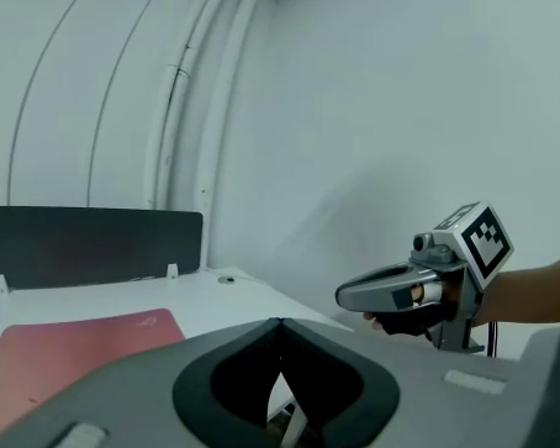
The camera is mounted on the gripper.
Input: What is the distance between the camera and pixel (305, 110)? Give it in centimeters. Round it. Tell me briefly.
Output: The camera is separated from pixel (305, 110) by 69 cm.
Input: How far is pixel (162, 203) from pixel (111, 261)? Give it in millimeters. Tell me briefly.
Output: Taking depth into account, pixel (162, 203) and pixel (111, 261) are 267 mm apart.
